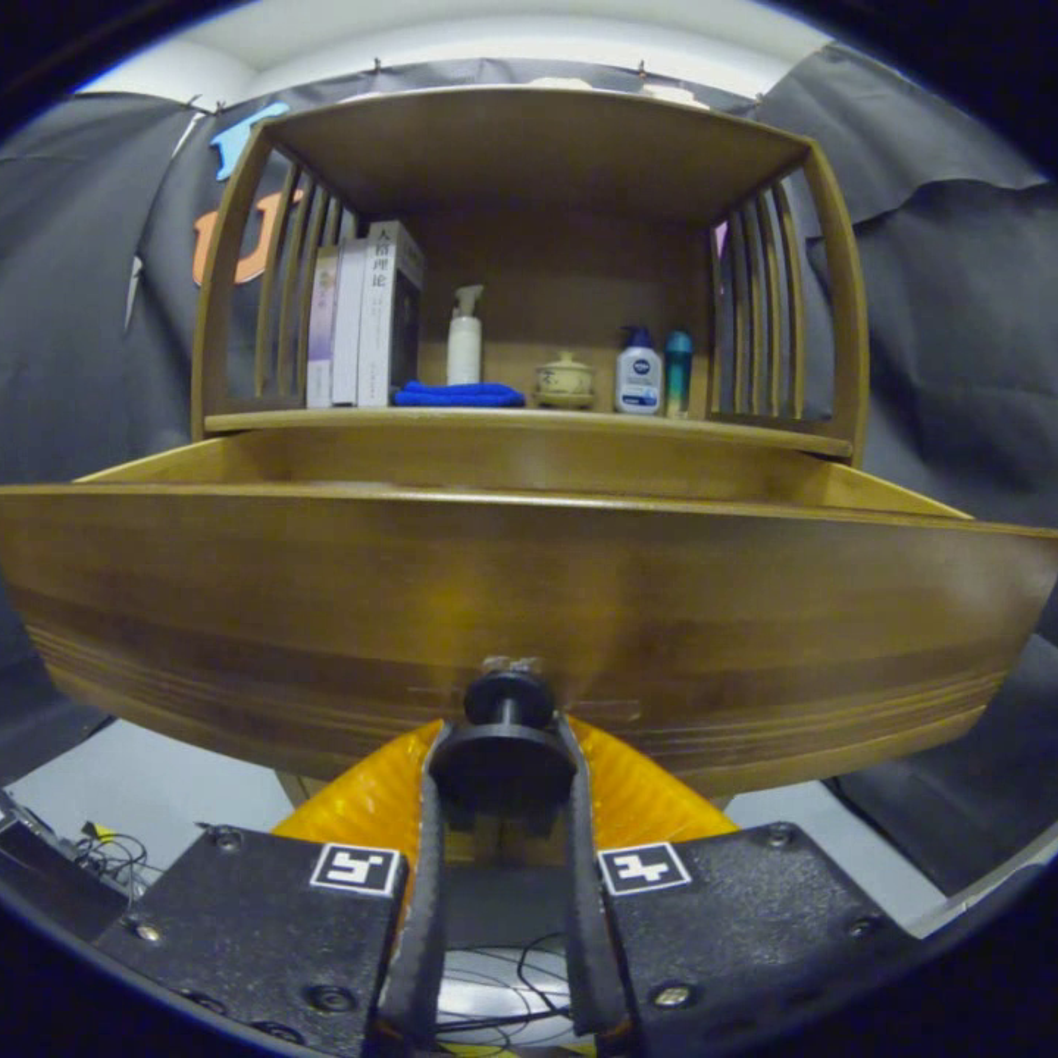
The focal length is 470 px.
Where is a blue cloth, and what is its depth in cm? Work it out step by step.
Position in the image: (481, 394)
Edges: (394, 394), (522, 394)
Size in pixels = 522 − 394 = 128 px
Physical size ≈ 15.0 cm
Distance = focal length × physical size ÷ size in pixels = 470 × 15.0 ÷ 128 = 55.1 cm
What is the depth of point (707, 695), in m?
0.151
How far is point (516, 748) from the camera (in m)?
0.105
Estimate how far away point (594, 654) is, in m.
0.146
